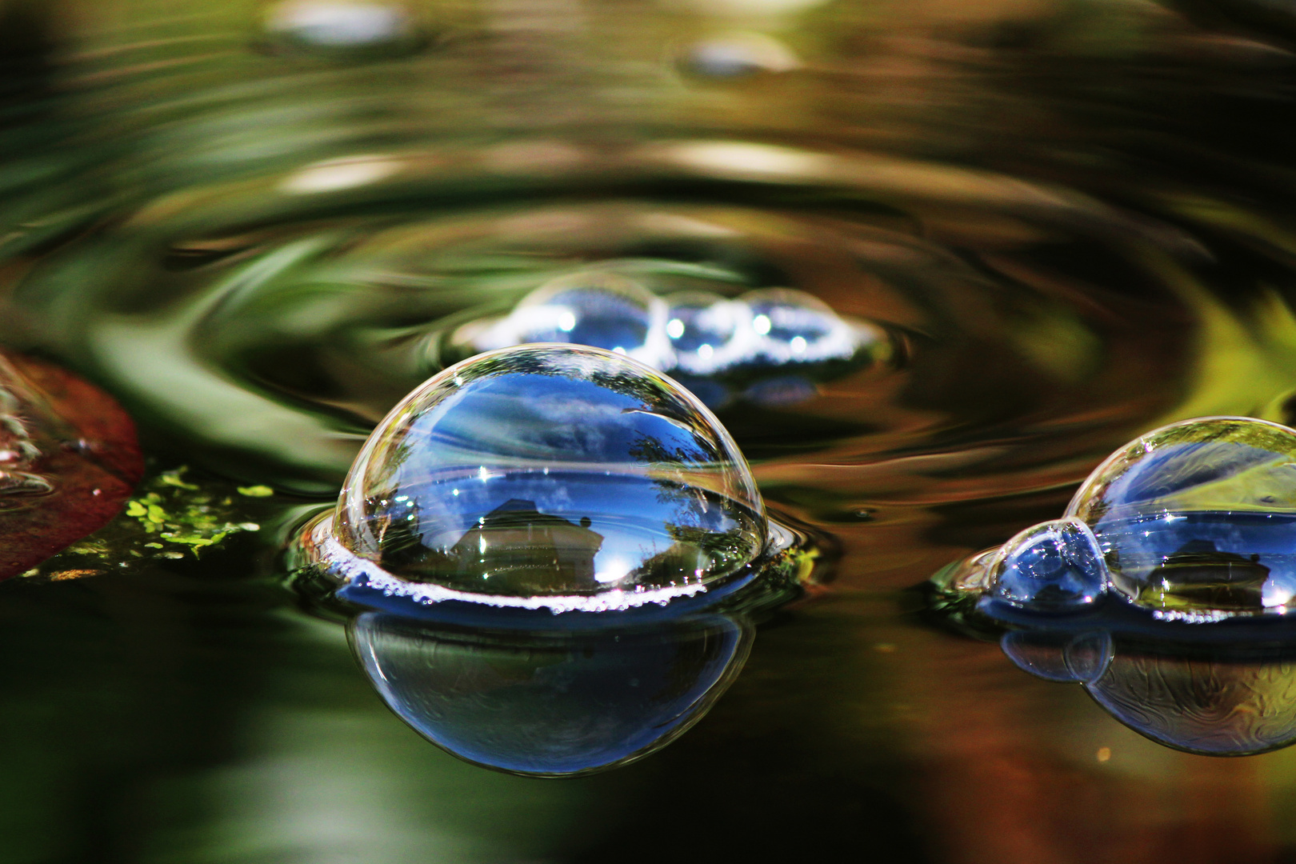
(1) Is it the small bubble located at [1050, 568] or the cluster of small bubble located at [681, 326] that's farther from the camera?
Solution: cluster of small bubble
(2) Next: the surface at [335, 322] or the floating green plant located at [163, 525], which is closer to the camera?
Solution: floating green plant located at [163, 525]
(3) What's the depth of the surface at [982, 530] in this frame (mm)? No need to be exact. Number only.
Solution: 155
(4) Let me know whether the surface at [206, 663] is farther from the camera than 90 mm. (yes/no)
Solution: Yes.
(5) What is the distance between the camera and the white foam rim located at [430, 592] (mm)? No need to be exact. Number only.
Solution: 142
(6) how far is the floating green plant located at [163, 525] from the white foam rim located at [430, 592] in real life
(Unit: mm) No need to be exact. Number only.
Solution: 26
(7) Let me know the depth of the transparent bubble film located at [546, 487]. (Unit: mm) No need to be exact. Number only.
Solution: 142
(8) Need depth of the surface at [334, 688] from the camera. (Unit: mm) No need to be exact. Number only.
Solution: 134
